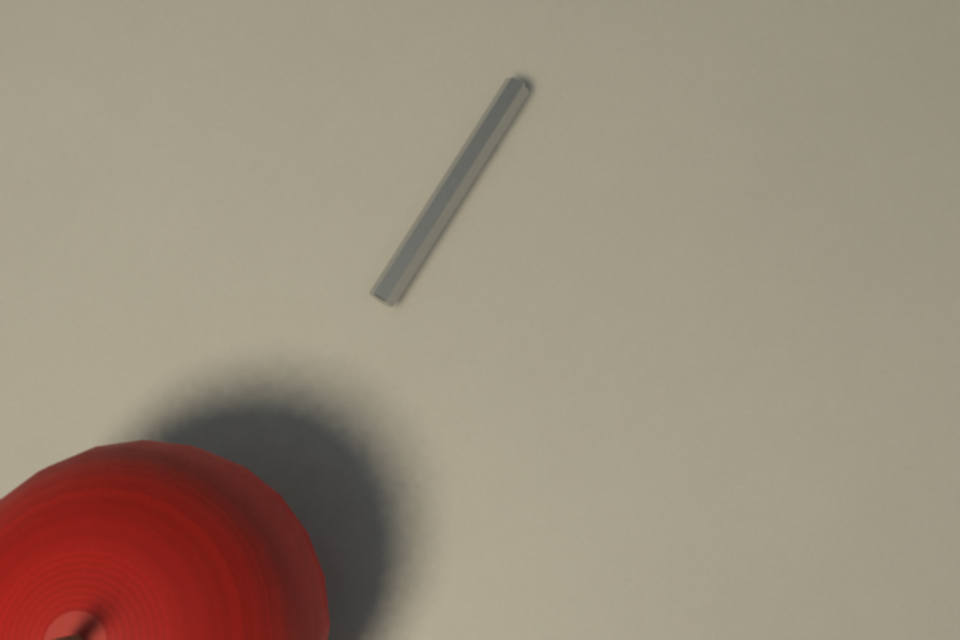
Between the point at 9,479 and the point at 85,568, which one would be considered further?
the point at 9,479

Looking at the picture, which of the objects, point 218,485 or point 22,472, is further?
point 22,472

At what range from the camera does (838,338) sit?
21.6 centimetres

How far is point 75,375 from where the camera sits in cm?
21.7

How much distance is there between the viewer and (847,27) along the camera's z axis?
0.755ft

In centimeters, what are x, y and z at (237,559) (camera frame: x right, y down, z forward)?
(-3.6, 3.6, 16.2)

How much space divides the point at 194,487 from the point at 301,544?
0.021 m

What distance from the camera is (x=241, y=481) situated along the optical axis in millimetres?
176

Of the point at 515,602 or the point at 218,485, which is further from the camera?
the point at 515,602

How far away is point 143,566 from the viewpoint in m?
0.156

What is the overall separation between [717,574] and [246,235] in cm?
11.6

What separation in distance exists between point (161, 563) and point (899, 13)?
184 millimetres

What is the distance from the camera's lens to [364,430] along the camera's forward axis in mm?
214

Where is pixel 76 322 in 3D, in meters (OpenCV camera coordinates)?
(-0.082, 0.001, 0.220)

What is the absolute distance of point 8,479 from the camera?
21.3 centimetres

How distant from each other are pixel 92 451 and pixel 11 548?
2.1 cm

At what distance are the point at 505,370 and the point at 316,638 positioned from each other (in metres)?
0.067

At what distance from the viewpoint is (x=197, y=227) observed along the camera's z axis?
0.223 meters

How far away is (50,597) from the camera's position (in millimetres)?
154

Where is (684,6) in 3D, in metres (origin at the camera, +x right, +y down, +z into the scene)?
(0.044, -0.067, 0.232)

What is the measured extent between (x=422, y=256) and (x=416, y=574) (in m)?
0.063
